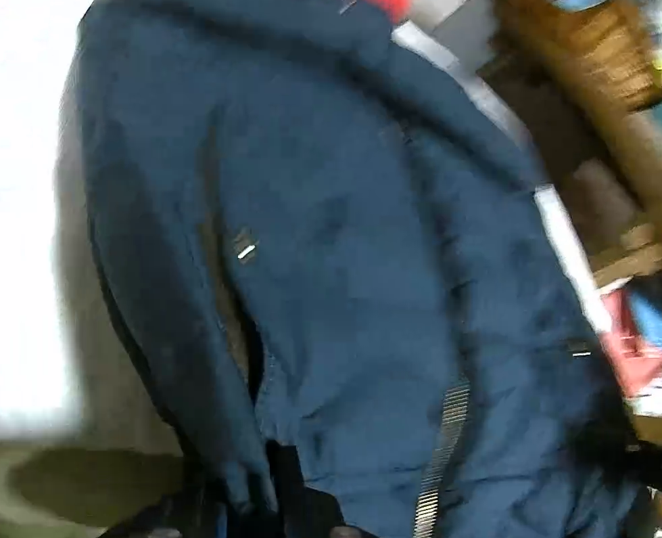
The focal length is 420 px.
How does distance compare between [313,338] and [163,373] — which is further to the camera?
[313,338]

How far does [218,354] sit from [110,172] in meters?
0.09

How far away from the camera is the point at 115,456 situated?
13.1cm

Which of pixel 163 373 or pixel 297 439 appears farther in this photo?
pixel 297 439

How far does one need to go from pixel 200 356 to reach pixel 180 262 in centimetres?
3.4

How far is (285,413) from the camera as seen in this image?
0.505 ft

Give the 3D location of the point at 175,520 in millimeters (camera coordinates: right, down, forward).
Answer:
(-32, 53, 72)

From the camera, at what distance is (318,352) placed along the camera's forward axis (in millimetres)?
180

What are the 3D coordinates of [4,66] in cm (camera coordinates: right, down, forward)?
(-18.5, -13.9, 17.4)

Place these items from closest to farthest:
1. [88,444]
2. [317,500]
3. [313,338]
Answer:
[317,500] < [88,444] < [313,338]

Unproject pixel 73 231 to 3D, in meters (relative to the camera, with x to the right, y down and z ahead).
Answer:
(-0.114, -0.022, 0.161)

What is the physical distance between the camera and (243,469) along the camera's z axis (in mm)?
97

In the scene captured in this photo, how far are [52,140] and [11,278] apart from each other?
8.3 centimetres

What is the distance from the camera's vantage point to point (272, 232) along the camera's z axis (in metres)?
0.20

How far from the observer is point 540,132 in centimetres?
105.0

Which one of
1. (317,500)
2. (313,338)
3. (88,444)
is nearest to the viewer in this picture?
(317,500)

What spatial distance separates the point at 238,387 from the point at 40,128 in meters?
0.18

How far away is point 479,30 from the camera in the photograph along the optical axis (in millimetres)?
1036

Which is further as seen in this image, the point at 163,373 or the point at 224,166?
the point at 224,166

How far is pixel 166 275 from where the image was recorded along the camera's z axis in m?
0.13

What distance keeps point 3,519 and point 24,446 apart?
30 millimetres

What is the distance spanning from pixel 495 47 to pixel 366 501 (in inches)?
52.52

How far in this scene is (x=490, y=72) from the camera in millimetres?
1156
